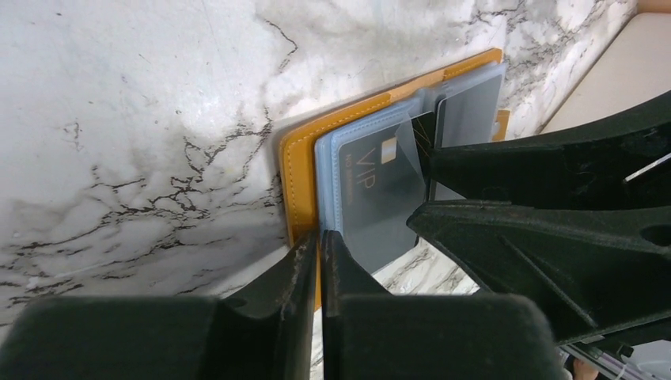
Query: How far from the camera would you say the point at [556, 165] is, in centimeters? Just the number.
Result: 15.7
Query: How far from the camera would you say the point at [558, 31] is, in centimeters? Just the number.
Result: 25.1
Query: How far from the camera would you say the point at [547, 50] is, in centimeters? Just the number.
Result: 25.1
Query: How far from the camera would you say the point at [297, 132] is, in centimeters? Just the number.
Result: 12.4
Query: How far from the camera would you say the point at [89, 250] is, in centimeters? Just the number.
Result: 9.8
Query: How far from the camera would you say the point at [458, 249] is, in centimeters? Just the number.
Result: 14.0
